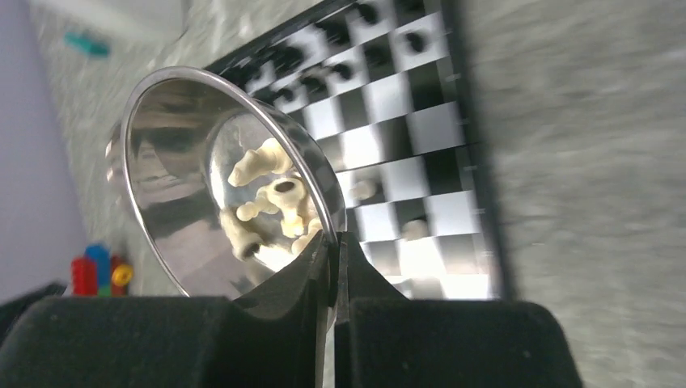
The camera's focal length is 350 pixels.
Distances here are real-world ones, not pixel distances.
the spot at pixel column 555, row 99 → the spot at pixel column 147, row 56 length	47.9 cm
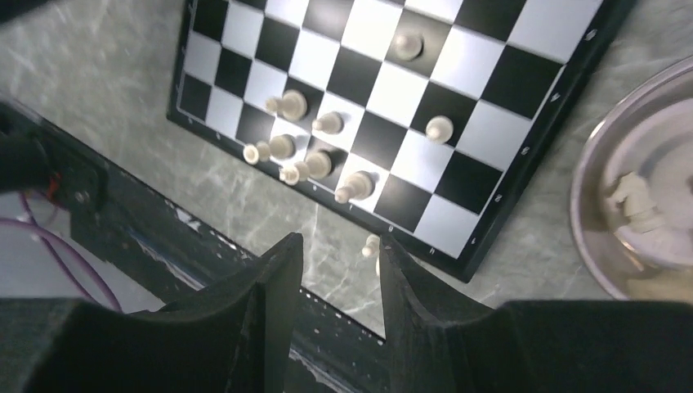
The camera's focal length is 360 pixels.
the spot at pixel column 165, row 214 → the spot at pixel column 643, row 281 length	39.4 cm
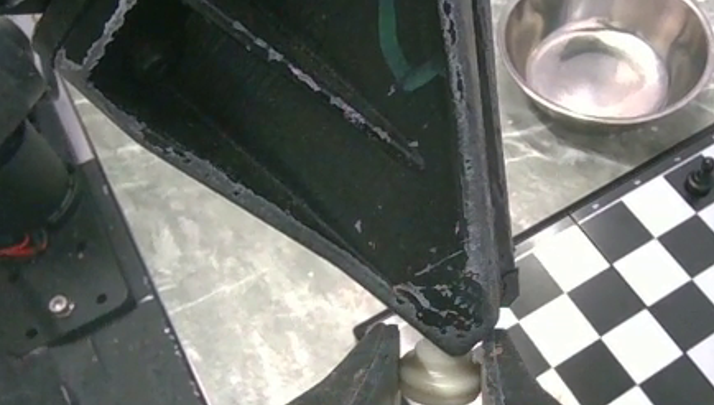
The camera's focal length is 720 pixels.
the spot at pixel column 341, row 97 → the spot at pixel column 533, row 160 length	35.2 cm
